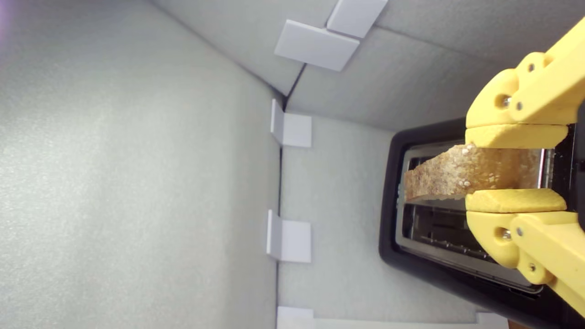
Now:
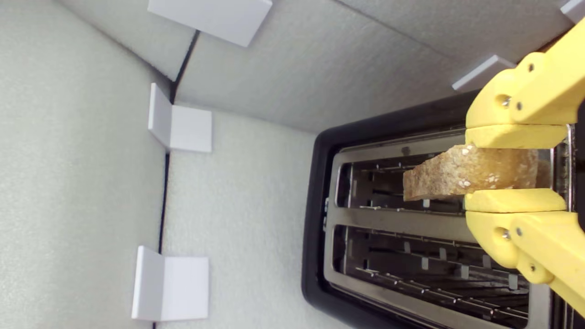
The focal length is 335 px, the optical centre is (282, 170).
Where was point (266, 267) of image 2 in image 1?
[352, 234]
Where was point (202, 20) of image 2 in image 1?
[309, 56]
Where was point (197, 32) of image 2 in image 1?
[305, 64]
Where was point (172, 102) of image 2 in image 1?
[284, 111]
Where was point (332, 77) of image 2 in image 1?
[409, 88]
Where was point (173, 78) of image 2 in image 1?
[286, 94]
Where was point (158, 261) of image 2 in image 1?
[279, 221]
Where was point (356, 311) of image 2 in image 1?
[416, 263]
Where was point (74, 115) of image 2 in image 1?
[233, 127]
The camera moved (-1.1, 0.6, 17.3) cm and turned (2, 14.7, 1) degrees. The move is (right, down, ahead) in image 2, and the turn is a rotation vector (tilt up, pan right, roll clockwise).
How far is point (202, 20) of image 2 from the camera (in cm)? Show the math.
Match in image 1: (309, 56)
Lens distortion: small
With the camera's turn undone = (309, 56) rotated by (-2, -14.7, -1) degrees = (221, 68)
Parallax in y = 68 - 20 = 48 px
Pixels from centre = 68 - 170 = -102 px
Depth = (focal length × move down - pixels from centre × move ahead) / parallax = (335 × 0.6 - (-102) × 17.3) / 48 = (201 - (-1764.6)) / 48 = 1965.6 / 48 = 40.9 cm
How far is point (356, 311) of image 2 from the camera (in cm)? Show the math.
Match in image 1: (416, 263)
Lens distortion: small
With the camera's turn undone = (416, 263) rotated by (-2, -14.7, -1) degrees = (326, 268)
Parallax in y = 268 - 311 = -43 px
Pixels from centre = 268 - 170 = 98 px
Depth = (focal length × move down - pixels from centre × move ahead) / parallax = (335 × 0.6 - 98 × 17.3) / (-43) = (201 - 1695.4) / (-43) = -1494.4 / (-43) = 34.8 cm
